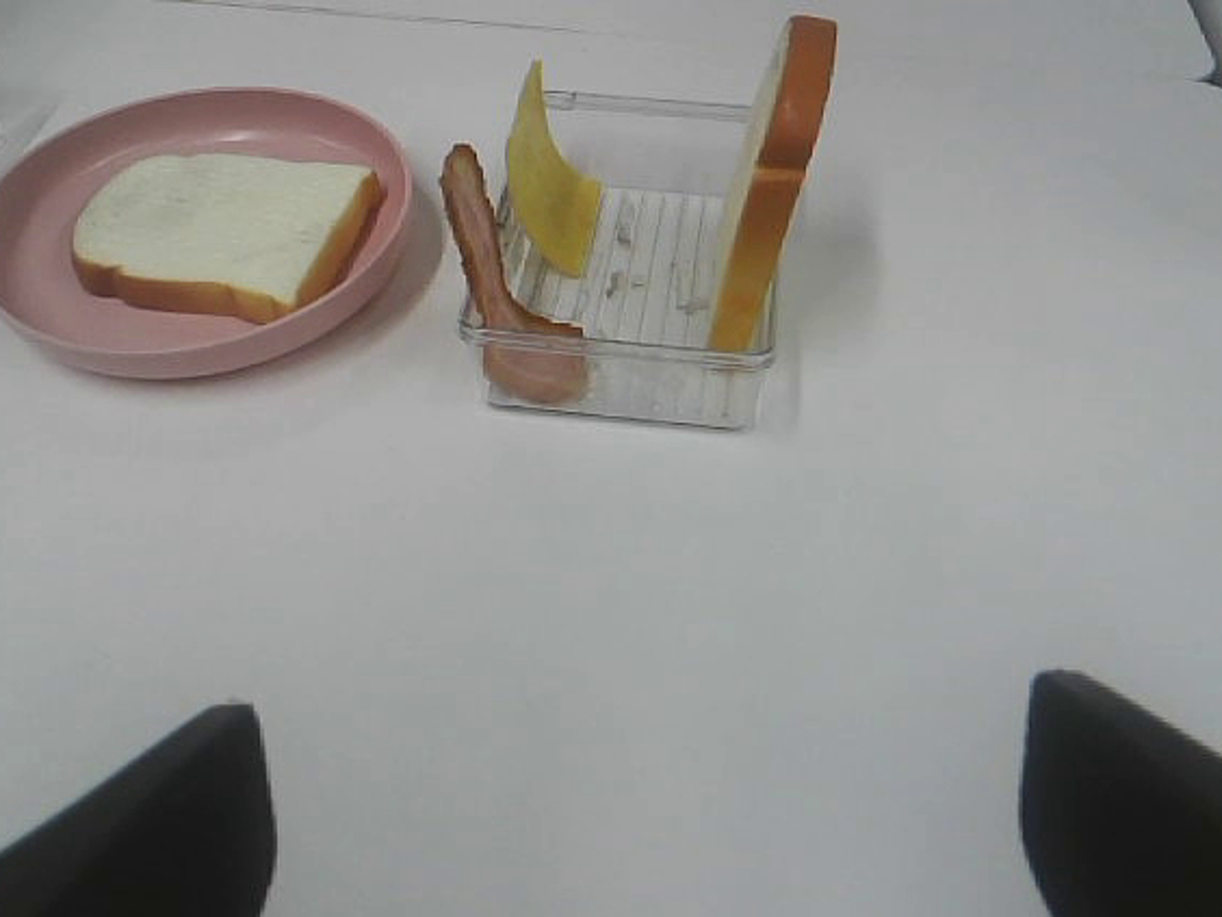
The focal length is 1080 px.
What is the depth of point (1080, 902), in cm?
10.8
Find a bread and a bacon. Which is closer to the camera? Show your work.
Bread: at (213, 233), depth ≈ 51.4 cm
Bacon: at (547, 378), depth ≈ 46.5 cm
Compare the depths: 46.5 < 51.4
Answer: bacon
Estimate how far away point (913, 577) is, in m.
0.429
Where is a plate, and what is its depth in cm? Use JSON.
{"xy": [20, 228], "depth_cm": 53.5}
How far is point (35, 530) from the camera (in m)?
0.439
